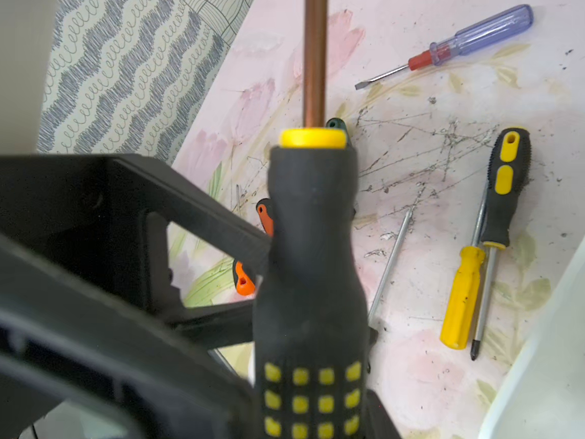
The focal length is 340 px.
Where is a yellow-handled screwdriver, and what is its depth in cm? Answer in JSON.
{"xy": [464, 296], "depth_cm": 24.2}
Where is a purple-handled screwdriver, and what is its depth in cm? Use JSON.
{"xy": [482, 27], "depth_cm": 30.4}
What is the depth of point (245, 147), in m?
0.50
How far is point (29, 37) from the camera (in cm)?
9.2
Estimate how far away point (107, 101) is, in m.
0.57
